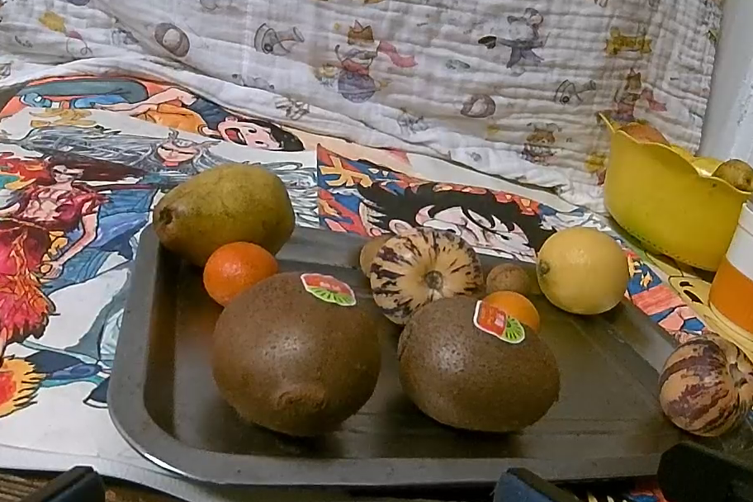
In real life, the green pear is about 3 inches long.
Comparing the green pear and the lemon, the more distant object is the lemon.
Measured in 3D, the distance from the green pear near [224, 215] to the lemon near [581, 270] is 8 inches.
